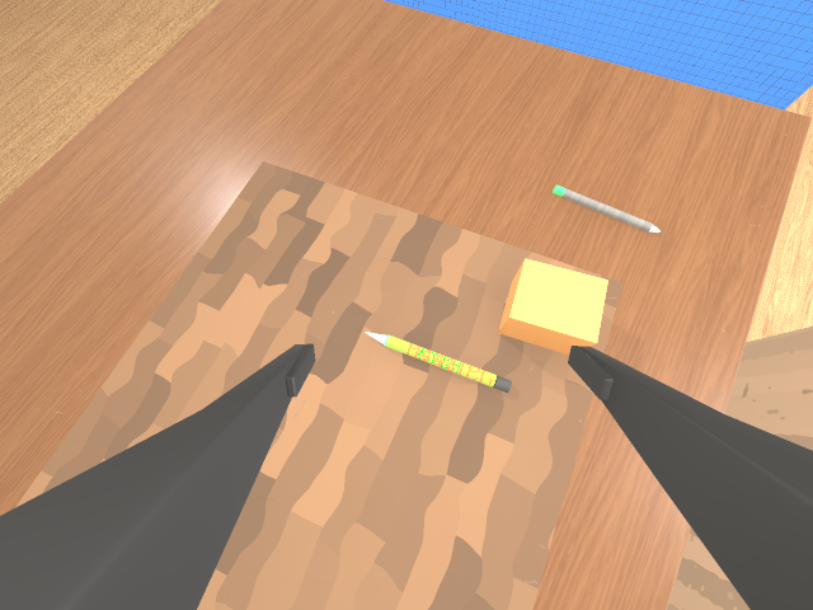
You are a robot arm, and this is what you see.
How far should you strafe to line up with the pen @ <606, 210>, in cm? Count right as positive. +17.8
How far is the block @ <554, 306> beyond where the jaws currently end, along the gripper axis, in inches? 5.3
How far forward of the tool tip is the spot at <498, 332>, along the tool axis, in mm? 166
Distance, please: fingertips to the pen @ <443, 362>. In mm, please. 173
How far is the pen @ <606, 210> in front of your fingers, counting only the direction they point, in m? 0.233
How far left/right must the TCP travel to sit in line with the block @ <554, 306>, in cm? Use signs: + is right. +9.7
